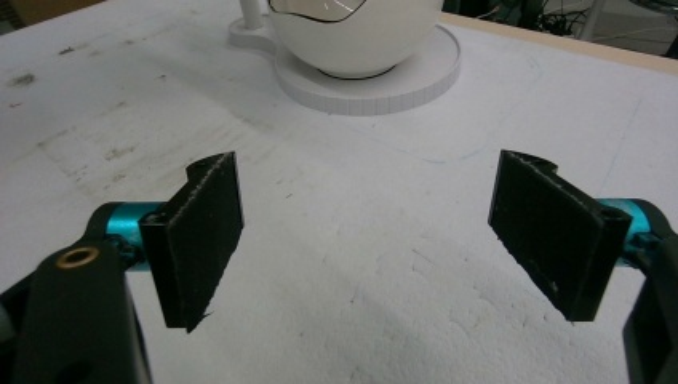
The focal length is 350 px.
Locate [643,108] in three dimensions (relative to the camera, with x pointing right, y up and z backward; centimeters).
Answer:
(22.2, 6.1, -25.1)

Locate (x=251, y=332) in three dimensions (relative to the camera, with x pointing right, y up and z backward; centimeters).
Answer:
(-4.0, -6.5, -16.0)

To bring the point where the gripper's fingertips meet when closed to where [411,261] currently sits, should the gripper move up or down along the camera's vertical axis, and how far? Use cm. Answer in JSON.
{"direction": "down", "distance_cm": 2.9}

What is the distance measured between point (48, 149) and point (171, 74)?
0.13 meters

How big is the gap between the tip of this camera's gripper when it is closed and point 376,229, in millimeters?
84

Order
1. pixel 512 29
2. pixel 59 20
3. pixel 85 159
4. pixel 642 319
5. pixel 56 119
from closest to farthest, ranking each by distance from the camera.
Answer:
pixel 642 319, pixel 85 159, pixel 56 119, pixel 512 29, pixel 59 20

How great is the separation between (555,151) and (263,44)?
0.942ft

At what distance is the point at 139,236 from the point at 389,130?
0.20m

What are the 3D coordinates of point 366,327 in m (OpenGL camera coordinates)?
(0.013, -0.061, -0.157)

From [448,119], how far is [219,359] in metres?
0.21

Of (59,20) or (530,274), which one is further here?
(59,20)

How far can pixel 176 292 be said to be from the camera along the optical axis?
2.95 inches

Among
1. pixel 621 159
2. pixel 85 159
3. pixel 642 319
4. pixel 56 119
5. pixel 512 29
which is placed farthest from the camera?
pixel 512 29

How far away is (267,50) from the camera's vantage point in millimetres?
359

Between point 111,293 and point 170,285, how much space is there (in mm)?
17

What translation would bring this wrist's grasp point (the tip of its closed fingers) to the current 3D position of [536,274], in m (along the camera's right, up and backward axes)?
(0.043, -0.015, 0.022)

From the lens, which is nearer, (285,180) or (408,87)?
(285,180)

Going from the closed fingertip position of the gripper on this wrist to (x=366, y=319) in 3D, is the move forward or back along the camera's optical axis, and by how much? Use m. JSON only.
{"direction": "forward", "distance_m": 0.047}

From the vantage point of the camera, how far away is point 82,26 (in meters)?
0.46

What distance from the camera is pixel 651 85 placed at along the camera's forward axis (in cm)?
26.9

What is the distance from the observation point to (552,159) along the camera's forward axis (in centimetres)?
22.1

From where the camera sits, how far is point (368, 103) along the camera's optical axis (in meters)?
0.26

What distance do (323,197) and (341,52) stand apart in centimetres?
10.6

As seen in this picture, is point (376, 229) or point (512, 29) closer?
point (376, 229)

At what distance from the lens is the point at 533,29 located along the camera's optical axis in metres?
1.66

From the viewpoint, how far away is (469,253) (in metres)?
0.18

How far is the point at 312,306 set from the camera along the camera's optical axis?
16.6cm
